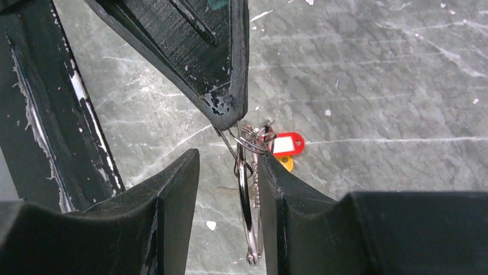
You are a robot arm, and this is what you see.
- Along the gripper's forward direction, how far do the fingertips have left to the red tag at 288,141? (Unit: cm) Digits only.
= 7.6
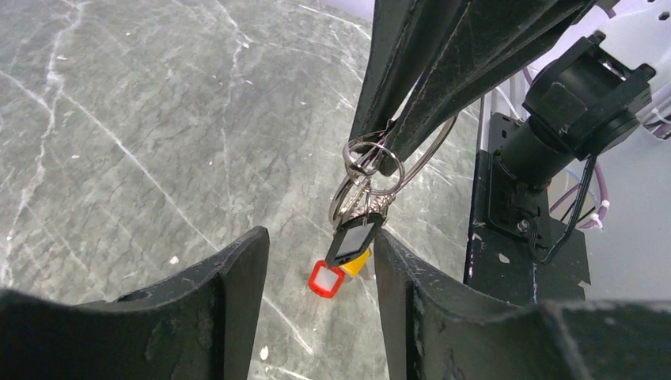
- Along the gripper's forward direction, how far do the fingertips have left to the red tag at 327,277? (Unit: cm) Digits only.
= 2.9
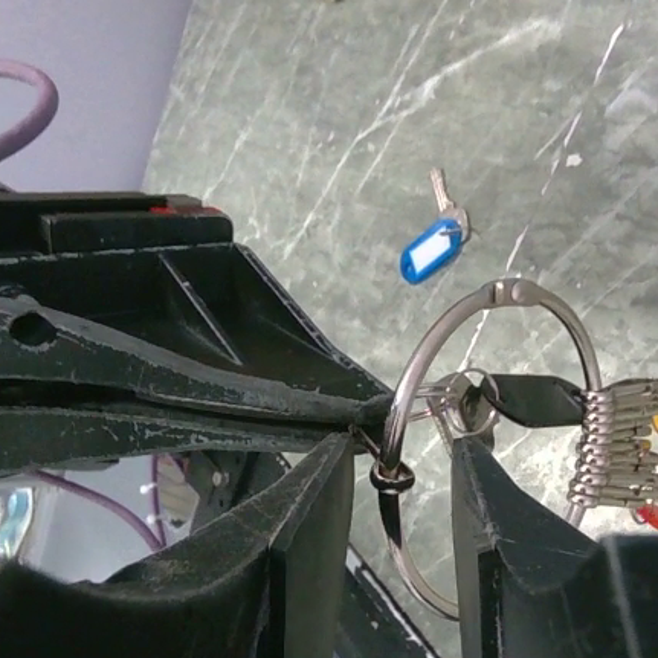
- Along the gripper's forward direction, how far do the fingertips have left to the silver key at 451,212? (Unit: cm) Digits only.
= 21.7
